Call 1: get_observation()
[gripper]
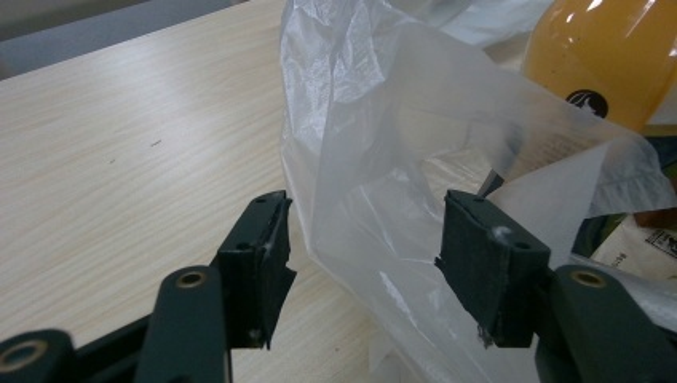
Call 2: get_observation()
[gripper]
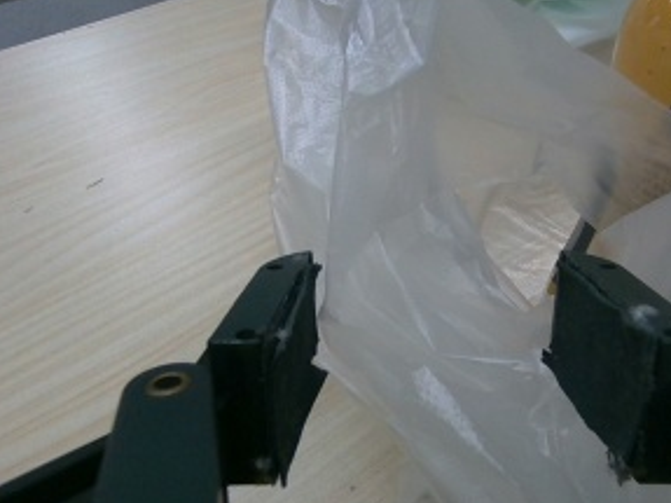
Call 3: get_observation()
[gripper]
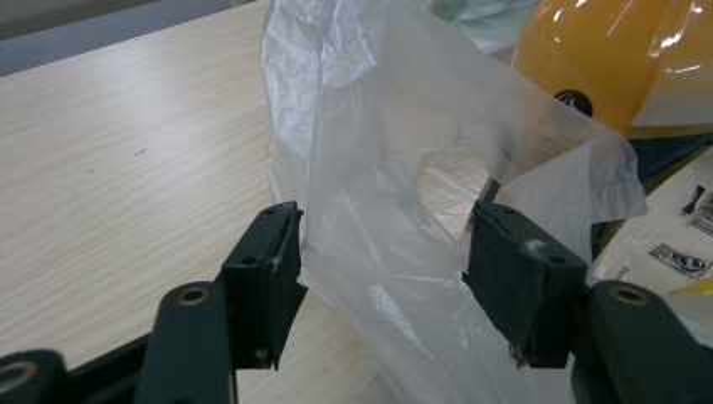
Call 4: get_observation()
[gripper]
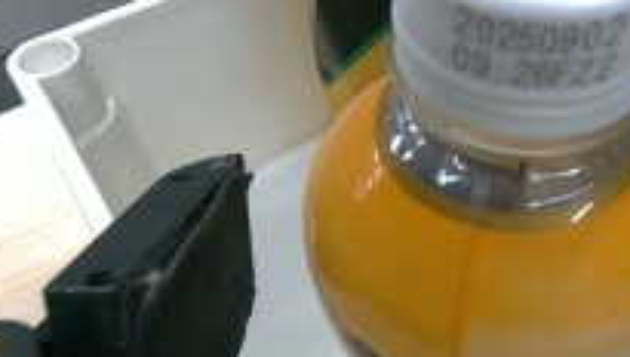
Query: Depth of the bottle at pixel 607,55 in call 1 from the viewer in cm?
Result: 8.7cm
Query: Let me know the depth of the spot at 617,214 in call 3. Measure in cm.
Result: 9.2cm
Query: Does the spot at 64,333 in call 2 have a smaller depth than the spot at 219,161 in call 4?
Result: no
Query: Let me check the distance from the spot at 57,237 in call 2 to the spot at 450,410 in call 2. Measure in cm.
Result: 20.5cm
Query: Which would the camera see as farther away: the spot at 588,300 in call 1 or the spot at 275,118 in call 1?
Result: the spot at 275,118 in call 1
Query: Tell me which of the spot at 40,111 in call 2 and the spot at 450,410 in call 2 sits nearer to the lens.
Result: the spot at 450,410 in call 2
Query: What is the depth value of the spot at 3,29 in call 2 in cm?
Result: 133.2cm
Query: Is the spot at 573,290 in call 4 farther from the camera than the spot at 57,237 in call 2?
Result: no
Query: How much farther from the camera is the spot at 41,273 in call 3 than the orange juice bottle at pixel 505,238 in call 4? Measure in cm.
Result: 11.9cm
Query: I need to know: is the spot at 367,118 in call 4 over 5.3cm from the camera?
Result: yes
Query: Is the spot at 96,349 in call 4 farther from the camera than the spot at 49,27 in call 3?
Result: no
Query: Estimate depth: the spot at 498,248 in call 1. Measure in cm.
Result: 7.3cm
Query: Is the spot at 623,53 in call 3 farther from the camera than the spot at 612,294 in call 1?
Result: yes
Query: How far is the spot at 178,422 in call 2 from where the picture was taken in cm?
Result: 6.3cm
